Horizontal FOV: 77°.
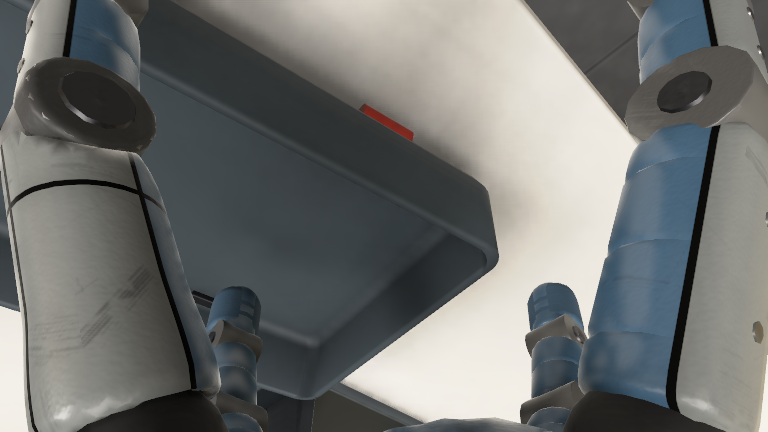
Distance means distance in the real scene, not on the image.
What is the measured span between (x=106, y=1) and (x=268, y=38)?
0.086 m

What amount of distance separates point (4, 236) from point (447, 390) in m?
0.241

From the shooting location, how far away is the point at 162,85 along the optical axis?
0.497 ft

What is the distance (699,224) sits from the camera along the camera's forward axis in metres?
0.049

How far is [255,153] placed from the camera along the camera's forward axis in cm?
16.9

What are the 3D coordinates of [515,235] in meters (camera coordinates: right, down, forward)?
(0.058, 0.009, 0.211)

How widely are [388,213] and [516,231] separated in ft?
0.199

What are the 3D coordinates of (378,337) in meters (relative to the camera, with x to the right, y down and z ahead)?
(-0.002, 0.051, 0.201)

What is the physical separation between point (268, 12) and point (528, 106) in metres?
0.092

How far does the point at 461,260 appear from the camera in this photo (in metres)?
0.172

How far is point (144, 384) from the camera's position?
0.146 feet

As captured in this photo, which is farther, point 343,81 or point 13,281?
point 13,281

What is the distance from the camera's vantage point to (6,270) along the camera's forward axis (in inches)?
7.65

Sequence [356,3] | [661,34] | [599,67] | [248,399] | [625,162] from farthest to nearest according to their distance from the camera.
[599,67], [625,162], [356,3], [248,399], [661,34]

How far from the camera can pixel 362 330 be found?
21.7cm

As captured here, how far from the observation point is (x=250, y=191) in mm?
182

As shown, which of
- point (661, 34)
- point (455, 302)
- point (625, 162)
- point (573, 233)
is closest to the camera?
point (661, 34)

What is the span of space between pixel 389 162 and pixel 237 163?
6.0 centimetres

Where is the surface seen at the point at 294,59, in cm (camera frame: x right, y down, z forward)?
(-3.0, -5.2, 15.9)

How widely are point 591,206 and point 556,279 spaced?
0.149 feet

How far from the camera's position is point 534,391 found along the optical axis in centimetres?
12.3

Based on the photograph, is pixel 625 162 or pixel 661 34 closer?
pixel 661 34

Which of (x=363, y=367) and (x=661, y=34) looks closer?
(x=661, y=34)
